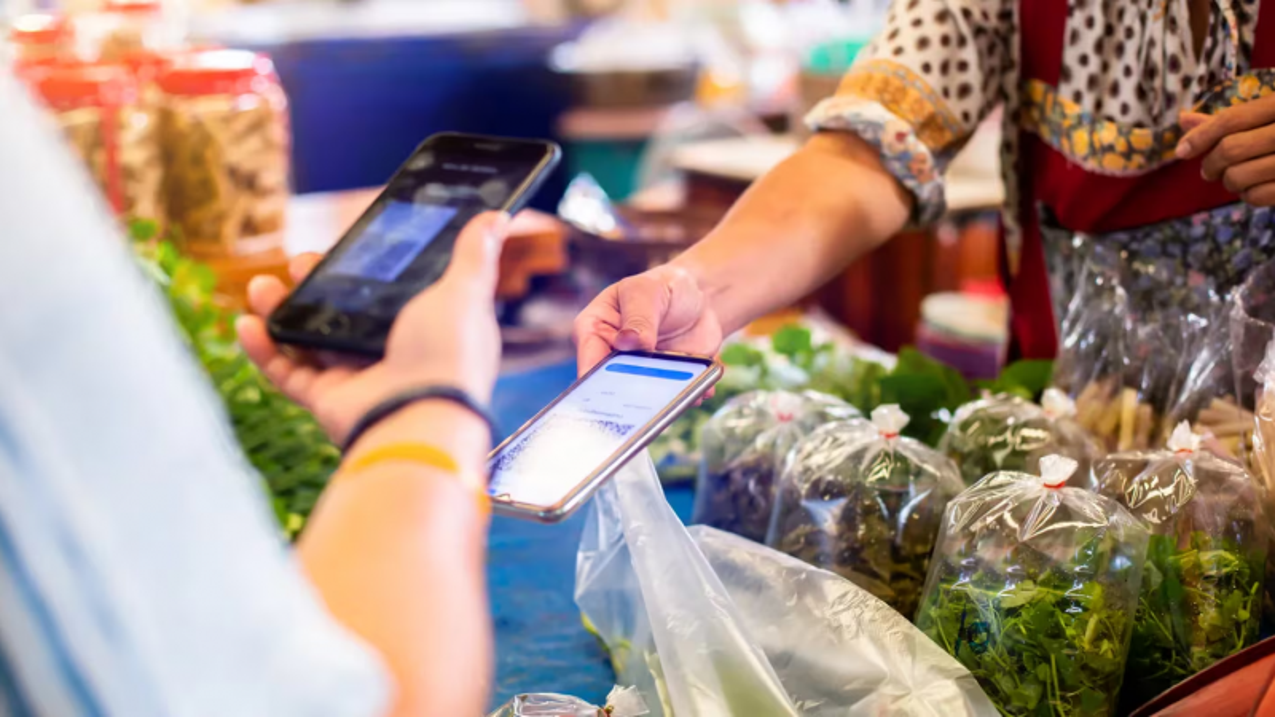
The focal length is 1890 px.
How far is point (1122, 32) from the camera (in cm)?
124.0
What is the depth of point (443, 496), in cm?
76.5
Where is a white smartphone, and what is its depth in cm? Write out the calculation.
Location: (593, 432)
Edges: (491, 505), (711, 359)
Size in pixels = sqrt((711 - 491)^2 + (505 - 359)^2) = 264 px
True size ≈ 13.4 cm
Distance = focal length * true size / size in pixels = 1890 * 13.4 / 264 = 95.9 cm
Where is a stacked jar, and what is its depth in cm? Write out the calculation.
Location: (225, 152)
Edges: (219, 50), (230, 254)
Size in pixels = sqrt((230 - 219)^2 + (254 - 50)^2) = 204 px
True size ≈ 20.6 cm
Distance = focal length * true size / size in pixels = 1890 * 20.6 / 204 = 190.9 cm
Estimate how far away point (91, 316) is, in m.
0.668
